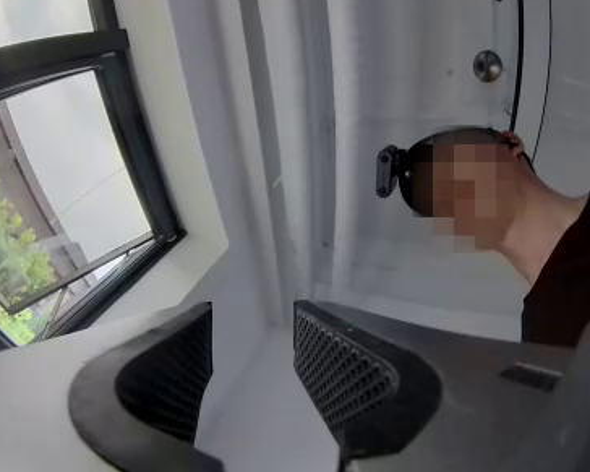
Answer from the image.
Estimate the camera's range to the spot at pixel x=133, y=214. Report lengths in m. Approx. 0.974 meters.
How far back from the lens is the spot at pixel x=33, y=83 in m? Approx. 0.373 meters.
How far off is the spot at pixel x=133, y=214 from the spot at pixel x=252, y=39 in m? Approx. 0.905 meters.
distance the spot at pixel x=239, y=365 and the spot at pixel x=104, y=302
Report lengths in m. Approx. 1.005 meters.
Estimate the true distance between the spot at pixel x=33, y=83 and the spot at pixel x=182, y=292. Report lengths in m. Approx. 0.879 meters.
farther from camera: the spot at pixel x=239, y=365 than the spot at pixel x=94, y=133? Write 1 for yes and 0 for no. 1
